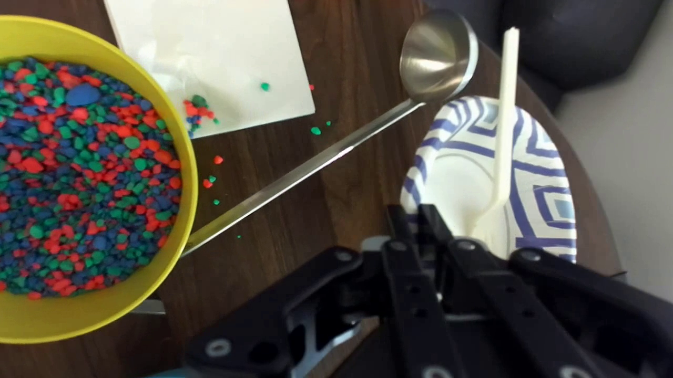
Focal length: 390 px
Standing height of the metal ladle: 5 centimeters
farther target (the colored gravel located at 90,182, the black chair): The black chair
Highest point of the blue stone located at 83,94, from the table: 4 centimeters
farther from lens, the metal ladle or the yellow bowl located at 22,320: The metal ladle
